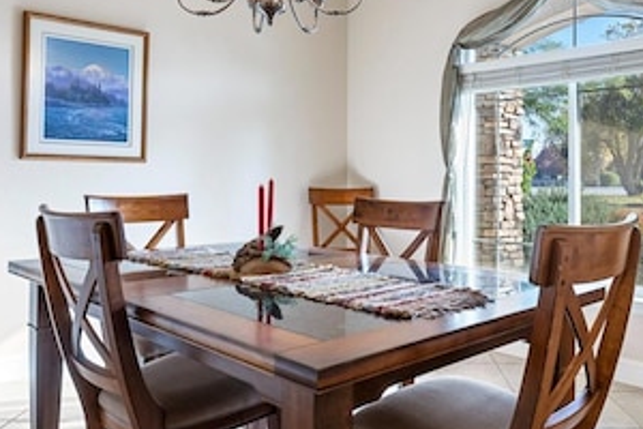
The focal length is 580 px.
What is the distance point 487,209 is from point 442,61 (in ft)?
3.39

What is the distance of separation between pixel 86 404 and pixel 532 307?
1283 millimetres

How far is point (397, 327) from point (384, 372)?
172 mm

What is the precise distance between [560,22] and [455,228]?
144 cm

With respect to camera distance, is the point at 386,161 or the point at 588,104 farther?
the point at 386,161

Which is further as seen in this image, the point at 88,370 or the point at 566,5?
the point at 566,5

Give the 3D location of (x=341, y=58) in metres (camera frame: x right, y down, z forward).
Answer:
(0.17, -1.21, 4.49)

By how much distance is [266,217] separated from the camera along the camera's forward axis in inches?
78.5

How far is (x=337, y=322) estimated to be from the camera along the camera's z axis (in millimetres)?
1358

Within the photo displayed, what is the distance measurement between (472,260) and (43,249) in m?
2.86

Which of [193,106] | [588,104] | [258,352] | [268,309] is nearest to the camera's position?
[258,352]

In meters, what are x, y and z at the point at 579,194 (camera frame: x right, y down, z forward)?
(1.50, -0.12, 3.27)

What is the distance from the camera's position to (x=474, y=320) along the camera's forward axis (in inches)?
52.9

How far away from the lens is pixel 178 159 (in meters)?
3.76

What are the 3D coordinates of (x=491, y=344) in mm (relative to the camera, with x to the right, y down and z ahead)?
(418, 312, 1407)

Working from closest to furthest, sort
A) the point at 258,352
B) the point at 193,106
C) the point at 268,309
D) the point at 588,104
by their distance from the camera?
1. the point at 258,352
2. the point at 268,309
3. the point at 588,104
4. the point at 193,106

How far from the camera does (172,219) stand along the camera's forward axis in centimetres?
282

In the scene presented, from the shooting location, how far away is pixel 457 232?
389cm

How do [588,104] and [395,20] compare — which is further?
[395,20]

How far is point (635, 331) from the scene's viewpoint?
3.03 metres

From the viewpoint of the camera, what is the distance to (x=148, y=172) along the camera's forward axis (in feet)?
12.0

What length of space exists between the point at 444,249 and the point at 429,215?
1300mm

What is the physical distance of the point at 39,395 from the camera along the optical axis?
2.28m
